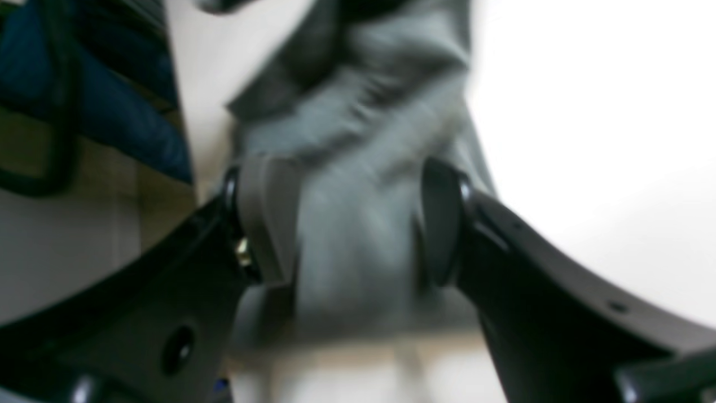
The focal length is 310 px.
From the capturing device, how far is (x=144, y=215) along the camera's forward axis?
1.388 metres

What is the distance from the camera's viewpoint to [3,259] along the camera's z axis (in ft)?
3.106

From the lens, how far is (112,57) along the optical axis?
0.760 meters

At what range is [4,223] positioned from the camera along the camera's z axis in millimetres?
976

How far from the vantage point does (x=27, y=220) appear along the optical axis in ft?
3.368

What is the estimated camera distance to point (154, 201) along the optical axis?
138.4 centimetres

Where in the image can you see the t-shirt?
(358,184)
